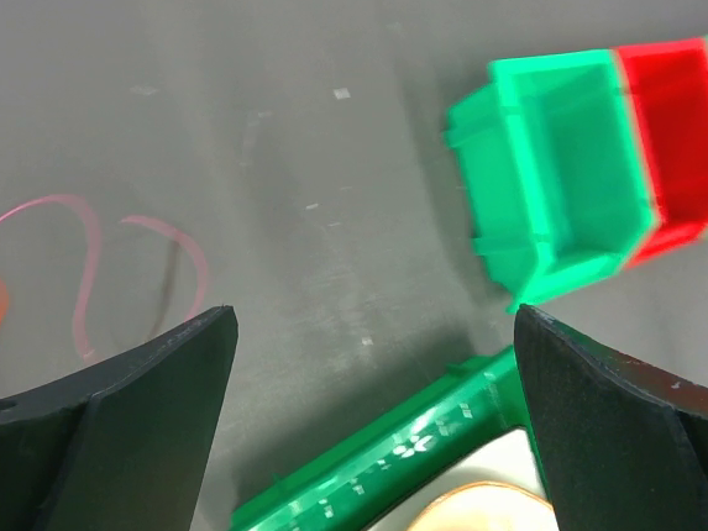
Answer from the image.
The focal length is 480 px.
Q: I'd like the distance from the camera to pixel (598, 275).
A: about 39.9 cm
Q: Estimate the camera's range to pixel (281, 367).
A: about 33.5 cm
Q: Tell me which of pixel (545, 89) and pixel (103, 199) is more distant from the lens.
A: pixel (545, 89)
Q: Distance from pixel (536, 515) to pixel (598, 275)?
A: about 19.7 cm
